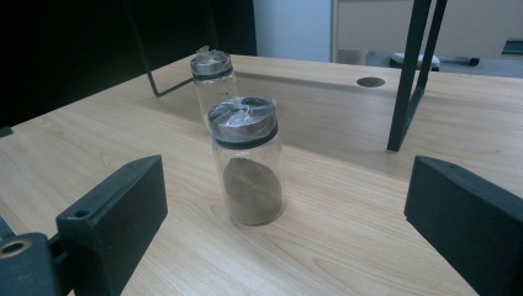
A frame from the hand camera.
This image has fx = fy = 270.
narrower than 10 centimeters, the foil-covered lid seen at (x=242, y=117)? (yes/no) yes
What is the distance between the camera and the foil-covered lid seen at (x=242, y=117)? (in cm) That's 22.1 centimeters.
